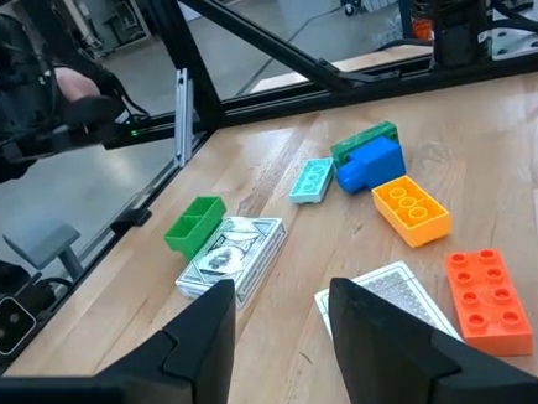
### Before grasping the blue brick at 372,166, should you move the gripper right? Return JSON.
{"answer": true}

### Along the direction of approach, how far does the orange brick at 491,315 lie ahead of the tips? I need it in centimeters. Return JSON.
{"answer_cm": 9.0}

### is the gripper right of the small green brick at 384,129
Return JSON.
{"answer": false}

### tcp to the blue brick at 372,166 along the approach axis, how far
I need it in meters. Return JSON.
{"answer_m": 0.263}

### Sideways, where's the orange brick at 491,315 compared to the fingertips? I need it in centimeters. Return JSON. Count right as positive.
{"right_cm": 12.6}

